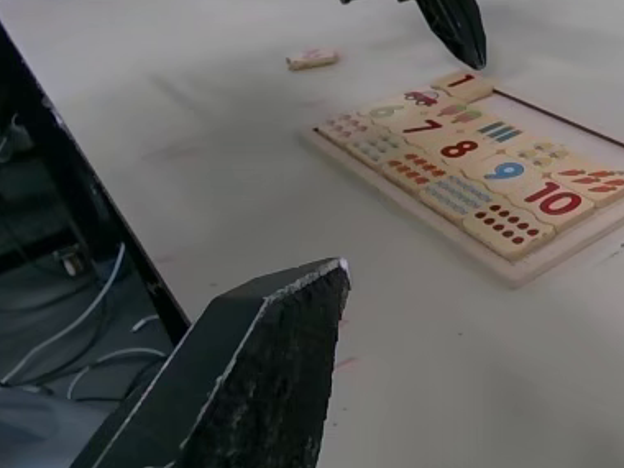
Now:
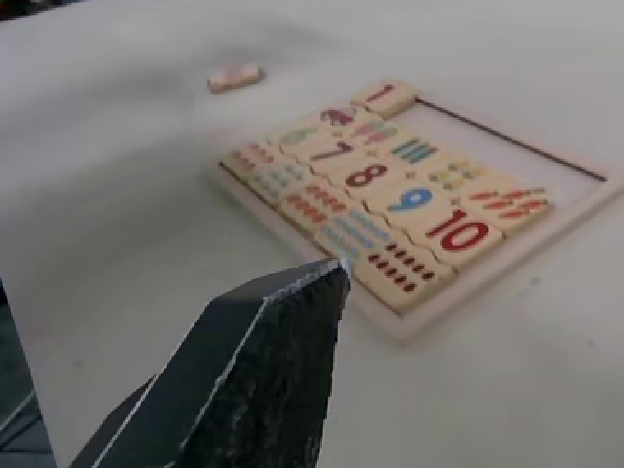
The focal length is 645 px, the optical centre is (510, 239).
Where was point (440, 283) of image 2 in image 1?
[544, 239]
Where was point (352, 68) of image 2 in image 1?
[424, 58]
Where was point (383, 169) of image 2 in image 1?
[474, 145]
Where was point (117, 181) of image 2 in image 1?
[215, 138]
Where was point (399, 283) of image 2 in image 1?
[508, 236]
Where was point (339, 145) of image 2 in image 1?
[427, 122]
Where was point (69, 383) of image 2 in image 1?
[211, 300]
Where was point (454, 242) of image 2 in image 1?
[551, 207]
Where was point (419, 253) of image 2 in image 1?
[522, 214]
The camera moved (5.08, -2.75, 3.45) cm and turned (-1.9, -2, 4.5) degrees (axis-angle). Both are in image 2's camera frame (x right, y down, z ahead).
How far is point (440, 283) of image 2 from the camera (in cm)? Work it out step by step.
Same point in image 1: (544, 239)
Lens distortion: small
With the camera's turn undone = (544, 239) rotated by (1.9, 2, -4.5) degrees = (566, 214)
Parallax in x = 566 - 440 = 126 px
Pixels from centre = 566 - 510 = 56 px
Depth = (focal length · move right - pixels from centre · move ahead) / parallax = (645 · 5.08 - 56 · 3.45) / 126 = (3276.6 - 193.2) / 126 = 3083.4 / 126 = 24.5 cm
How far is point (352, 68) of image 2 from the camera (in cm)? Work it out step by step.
Same point in image 1: (424, 58)
Lens distortion: small
With the camera's turn undone = (424, 58) rotated by (1.9, 2, -4.5) degrees = (431, 42)
Parallax in x = 431 - 352 = 79 px
Pixels from centre = 431 - 510 = -79 px
Depth = (focal length · move right - pixels from centre · move ahead) / parallax = (645 · 5.08 - (-79) · 3.45) / 79 = (3276.6 - (-272.55)) / 79 = 3549.15 / 79 = 44.9 cm
